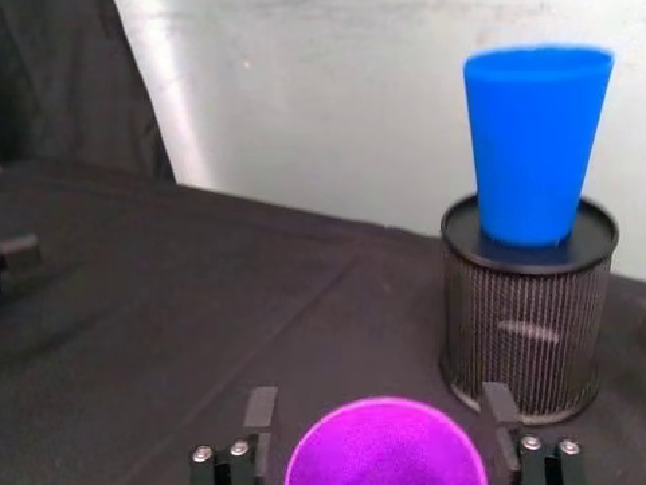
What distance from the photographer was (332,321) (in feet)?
1.213

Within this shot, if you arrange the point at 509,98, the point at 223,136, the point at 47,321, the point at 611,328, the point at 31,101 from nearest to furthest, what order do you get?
the point at 509,98, the point at 611,328, the point at 47,321, the point at 31,101, the point at 223,136

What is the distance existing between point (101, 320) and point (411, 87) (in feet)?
1.652

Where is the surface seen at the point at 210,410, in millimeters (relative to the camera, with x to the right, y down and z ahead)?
(-66, 98, 314)

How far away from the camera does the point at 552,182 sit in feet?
0.739

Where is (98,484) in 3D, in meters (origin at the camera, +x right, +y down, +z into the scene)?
(-0.116, 0.125, 0.278)

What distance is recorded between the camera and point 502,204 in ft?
0.797

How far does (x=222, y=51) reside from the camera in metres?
0.872

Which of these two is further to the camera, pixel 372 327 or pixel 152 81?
pixel 152 81

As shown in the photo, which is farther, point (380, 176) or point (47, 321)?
point (380, 176)

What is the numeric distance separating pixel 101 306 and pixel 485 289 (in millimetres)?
305

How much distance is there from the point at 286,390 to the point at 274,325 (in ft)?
0.205

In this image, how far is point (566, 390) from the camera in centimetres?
26.5

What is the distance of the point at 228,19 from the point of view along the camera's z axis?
32.73 inches

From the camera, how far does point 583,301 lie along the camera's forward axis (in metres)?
0.236

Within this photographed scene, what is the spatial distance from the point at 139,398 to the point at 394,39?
0.560 metres

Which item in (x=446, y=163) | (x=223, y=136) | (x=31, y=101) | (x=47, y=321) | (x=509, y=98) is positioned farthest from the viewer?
(x=223, y=136)

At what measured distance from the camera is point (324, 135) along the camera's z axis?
0.839m

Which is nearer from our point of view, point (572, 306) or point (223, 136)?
point (572, 306)

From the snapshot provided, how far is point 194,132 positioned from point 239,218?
0.547 metres

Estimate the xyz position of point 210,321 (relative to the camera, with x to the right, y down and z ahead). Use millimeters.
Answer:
(-81, 57, 387)

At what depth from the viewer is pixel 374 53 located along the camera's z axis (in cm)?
72.2

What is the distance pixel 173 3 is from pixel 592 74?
83.6cm
